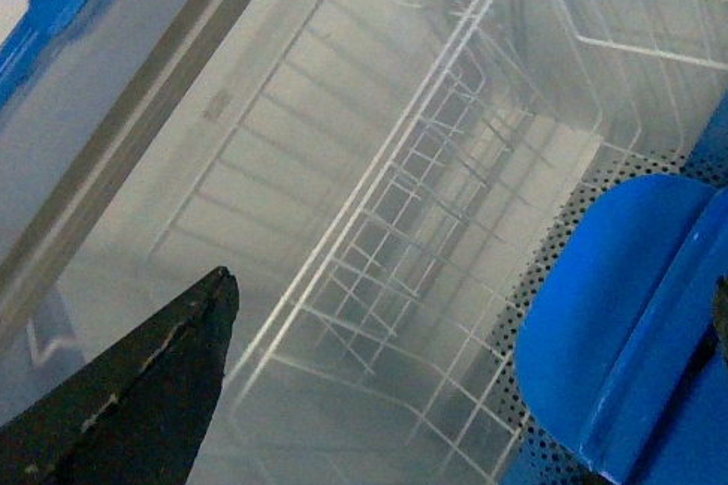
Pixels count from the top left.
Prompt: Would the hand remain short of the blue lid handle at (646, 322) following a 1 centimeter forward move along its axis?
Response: Yep.

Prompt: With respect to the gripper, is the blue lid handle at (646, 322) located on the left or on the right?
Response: Right for the blue lid handle at (646, 322).

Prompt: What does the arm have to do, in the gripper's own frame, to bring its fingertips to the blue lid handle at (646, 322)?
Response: You'd move 1.7 inches right, 1.3 inches down and 1.0 inches forward.

